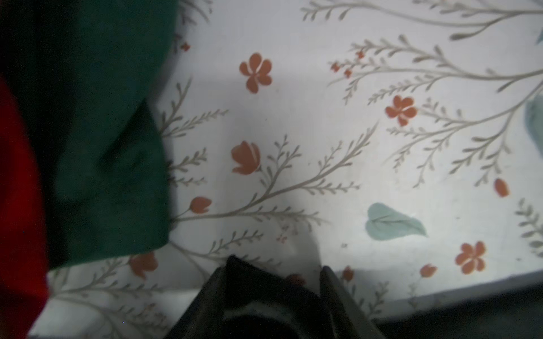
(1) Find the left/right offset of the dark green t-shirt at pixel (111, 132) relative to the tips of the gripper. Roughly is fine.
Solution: Left: 6 cm.
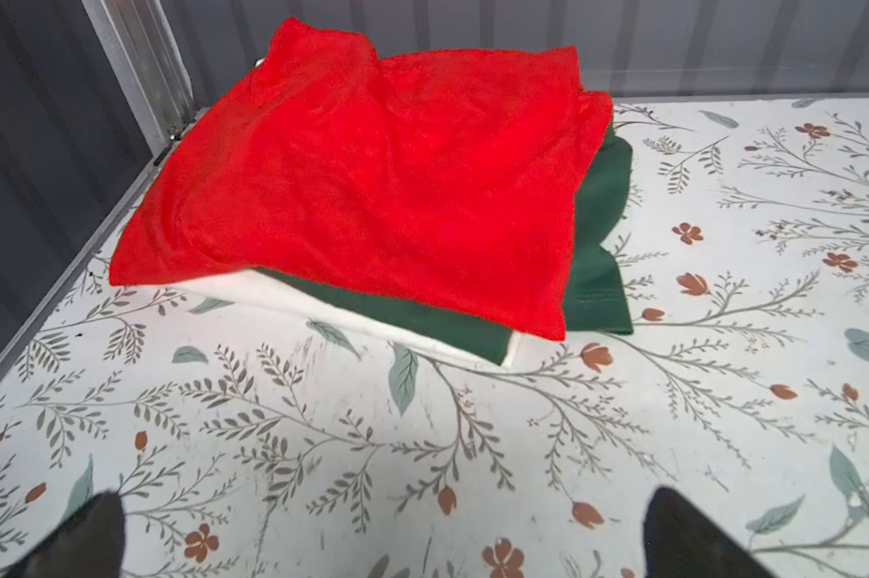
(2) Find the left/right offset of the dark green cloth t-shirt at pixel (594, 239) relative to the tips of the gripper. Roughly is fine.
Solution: Right: 12 cm.
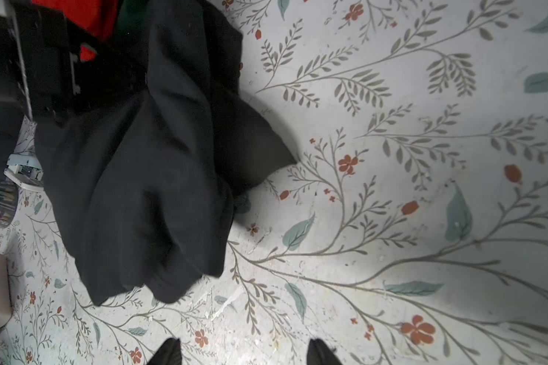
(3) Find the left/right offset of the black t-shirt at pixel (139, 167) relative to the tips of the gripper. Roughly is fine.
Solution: Left: 8 cm.
